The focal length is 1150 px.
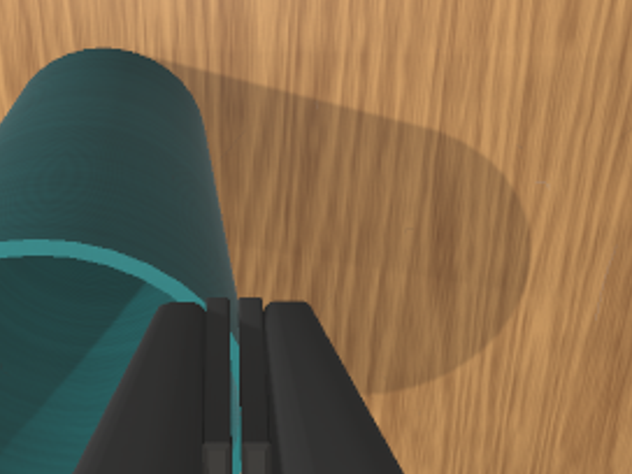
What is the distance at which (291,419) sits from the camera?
9.5cm

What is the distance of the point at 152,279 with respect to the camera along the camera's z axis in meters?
0.18

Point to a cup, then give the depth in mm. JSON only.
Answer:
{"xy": [40, 331], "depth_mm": 259}

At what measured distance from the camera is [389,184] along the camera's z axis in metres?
0.30

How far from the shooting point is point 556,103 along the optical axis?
0.30m

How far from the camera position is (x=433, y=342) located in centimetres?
33.2

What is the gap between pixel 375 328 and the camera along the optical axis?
329 millimetres
